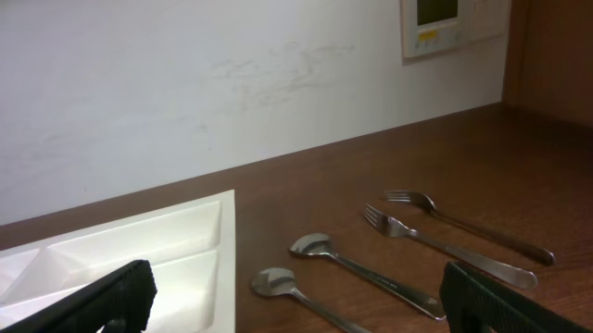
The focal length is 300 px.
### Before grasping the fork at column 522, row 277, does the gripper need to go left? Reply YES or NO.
NO.

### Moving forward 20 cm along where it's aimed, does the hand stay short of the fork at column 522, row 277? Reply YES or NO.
NO.

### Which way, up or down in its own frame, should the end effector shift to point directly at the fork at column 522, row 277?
Down.

